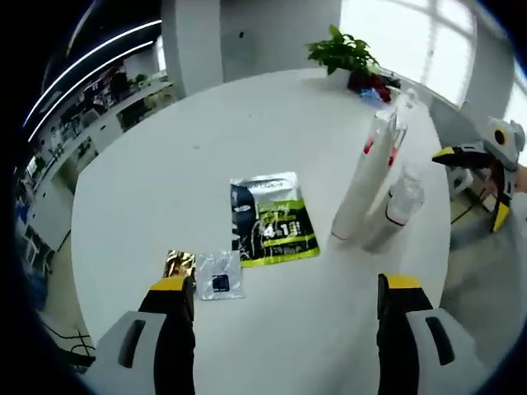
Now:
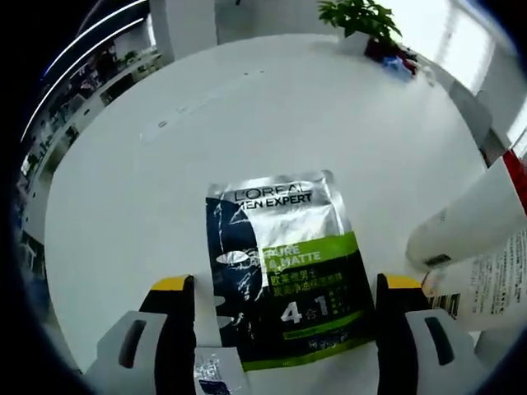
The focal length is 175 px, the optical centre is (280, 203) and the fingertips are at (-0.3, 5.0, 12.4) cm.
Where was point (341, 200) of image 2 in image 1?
[298, 185]
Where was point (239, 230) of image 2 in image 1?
[246, 196]
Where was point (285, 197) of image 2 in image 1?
[269, 184]
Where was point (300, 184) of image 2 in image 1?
[277, 179]
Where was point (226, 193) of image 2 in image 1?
[240, 183]
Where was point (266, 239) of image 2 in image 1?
[259, 200]
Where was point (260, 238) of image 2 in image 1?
[256, 199]
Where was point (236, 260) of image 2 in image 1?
[244, 209]
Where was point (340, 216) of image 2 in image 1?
[297, 192]
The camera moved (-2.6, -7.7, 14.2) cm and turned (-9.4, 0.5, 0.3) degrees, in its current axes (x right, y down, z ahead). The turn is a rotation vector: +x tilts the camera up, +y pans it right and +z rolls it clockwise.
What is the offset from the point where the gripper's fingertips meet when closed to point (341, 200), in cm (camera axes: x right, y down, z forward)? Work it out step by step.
Same point in image 1: (298, 185)
Lens distortion: small
Without the rotation = (298, 185) rotated by (9.4, -0.5, -0.3) degrees = (297, 155)
Disparity in y = 155 - 200 = -45 px
Pixels from centre = 155 - 203 = -48 px
Depth = (focal length * move down - pixels from centre * move ahead) / disparity = (175 * (-7.7) - (-48) * 14.2) / (-45) = (-1347.5 - (-681.6)) / (-45) = -665.9 / (-45) = 14.8 cm
Right of the camera: about 5.4 cm
Down from the camera: about -0.2 cm
From the fingertips = (right, down, depth) - fingertips = (5.4, -0.2, 14.8) - (-0.3, 5.0, 12.4) = (5.7, -5.2, 2.4) cm
Would the fingertips close on that exact spot? no
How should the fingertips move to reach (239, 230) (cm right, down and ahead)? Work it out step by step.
Same point in image 1: (246, 196)
Lens distortion: small
Without the rotation = (246, 196) rotated by (9.4, -0.5, -0.3) degrees = (244, 167)
Disparity in y = 167 - 230 = -63 px
Pixels from centre = 167 - 203 = -36 px
Depth = (focal length * move down - pixels from centre * move ahead) / disparity = (175 * (-7.7) - (-36) * 14.2) / (-63) = (-1347.5 - (-511.2)) / (-63) = -836.3 / (-63) = 13.3 cm
Right of the camera: about -3.2 cm
Down from the camera: about 2.2 cm
From the fingertips = (right, down, depth) - fingertips = (-3.2, 2.2, 13.3) - (-0.3, 5.0, 12.4) = (-2.9, -2.8, 0.9) cm
Would the fingertips close on that exact spot? no
